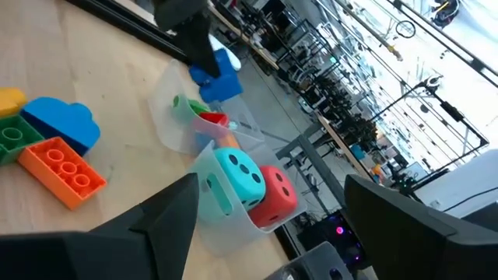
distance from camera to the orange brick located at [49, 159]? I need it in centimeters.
The orange brick located at [49, 159] sits about 21.7 centimeters away.

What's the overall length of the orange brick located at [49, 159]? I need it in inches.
It measures roughly 2.5 inches.

